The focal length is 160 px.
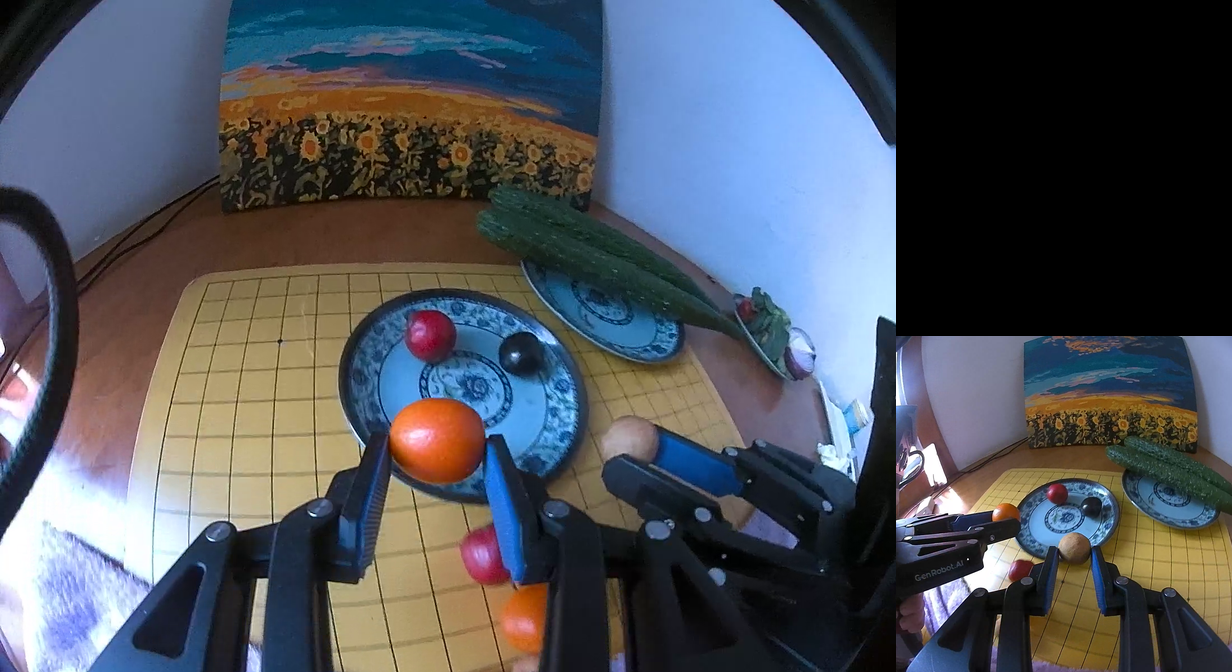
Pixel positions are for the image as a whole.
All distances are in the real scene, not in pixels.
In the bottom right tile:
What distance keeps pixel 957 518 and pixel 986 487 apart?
22.8 centimetres

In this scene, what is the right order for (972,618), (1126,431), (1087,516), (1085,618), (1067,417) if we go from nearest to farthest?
(972,618) → (1085,618) → (1087,516) → (1126,431) → (1067,417)

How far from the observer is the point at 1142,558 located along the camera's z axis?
15.7cm

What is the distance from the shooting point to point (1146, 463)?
21.1cm

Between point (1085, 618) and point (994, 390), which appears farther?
point (994, 390)

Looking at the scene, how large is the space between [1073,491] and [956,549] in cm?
20.6

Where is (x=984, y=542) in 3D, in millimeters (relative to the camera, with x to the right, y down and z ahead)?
(-61, 29, 109)

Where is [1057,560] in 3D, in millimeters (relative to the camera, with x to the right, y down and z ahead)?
(-5, 40, 108)

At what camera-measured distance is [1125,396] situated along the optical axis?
0.315m

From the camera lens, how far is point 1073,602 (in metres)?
0.139

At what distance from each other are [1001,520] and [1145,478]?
233mm

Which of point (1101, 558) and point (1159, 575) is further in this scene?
point (1159, 575)

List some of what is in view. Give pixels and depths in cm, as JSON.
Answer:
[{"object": "sunflower painting", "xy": [1109, 395], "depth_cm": 32.7}, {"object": "round brown fruit", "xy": [1074, 548], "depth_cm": 11.0}]

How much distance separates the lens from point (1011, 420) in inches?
18.62

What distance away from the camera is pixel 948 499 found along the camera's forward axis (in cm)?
35.7

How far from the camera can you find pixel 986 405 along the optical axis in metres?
0.410

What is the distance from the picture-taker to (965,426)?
0.421m

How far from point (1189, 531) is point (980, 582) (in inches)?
11.34
